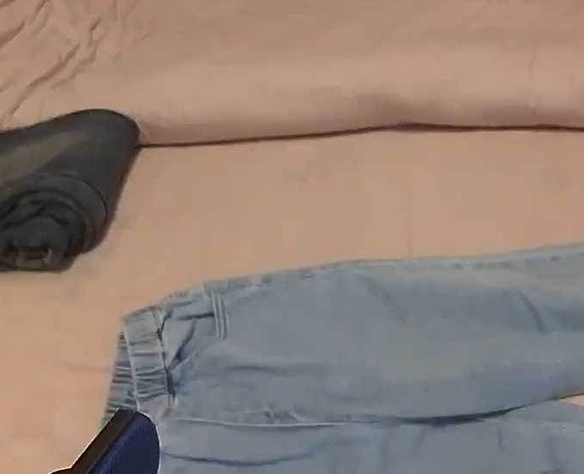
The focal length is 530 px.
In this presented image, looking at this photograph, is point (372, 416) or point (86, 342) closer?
point (372, 416)

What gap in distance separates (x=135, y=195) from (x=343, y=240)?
0.24m

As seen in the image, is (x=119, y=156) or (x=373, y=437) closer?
(x=373, y=437)

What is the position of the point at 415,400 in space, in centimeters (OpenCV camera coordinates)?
(7.9, 10.7, 33.0)

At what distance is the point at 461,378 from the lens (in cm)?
33.5

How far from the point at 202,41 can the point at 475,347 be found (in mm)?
561

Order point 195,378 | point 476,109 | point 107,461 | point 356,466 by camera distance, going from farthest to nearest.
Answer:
1. point 476,109
2. point 195,378
3. point 356,466
4. point 107,461

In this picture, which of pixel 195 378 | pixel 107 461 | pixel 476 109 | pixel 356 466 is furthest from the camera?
pixel 476 109

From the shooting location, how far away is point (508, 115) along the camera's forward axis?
52.1 centimetres

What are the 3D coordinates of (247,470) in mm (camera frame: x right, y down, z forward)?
(-32, 148, 318)

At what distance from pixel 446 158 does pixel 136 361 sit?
35.0cm

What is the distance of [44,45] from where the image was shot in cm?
75.3

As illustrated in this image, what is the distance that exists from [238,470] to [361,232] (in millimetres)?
232

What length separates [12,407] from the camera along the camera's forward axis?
378 mm

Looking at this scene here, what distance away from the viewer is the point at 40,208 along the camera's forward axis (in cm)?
46.4

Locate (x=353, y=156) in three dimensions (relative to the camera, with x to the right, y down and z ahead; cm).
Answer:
(6.2, -8.3, 54.5)

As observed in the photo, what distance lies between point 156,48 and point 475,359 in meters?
0.61

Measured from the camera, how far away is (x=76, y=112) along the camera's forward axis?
0.61 m

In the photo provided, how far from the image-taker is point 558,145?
0.50 meters

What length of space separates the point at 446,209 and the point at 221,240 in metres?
0.20

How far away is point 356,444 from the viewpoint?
1.043 ft

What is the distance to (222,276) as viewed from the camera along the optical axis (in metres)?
0.45

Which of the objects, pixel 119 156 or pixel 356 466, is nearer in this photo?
pixel 356 466
